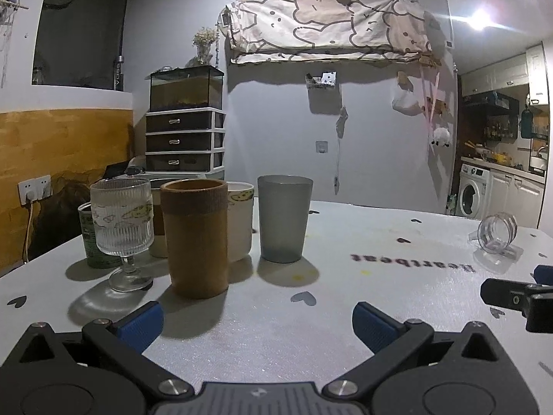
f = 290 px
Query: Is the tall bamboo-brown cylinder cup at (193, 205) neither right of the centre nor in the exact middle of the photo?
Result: yes
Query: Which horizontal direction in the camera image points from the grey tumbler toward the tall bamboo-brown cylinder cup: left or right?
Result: left
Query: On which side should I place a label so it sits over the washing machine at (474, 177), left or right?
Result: right
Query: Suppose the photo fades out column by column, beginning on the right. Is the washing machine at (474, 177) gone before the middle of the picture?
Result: yes
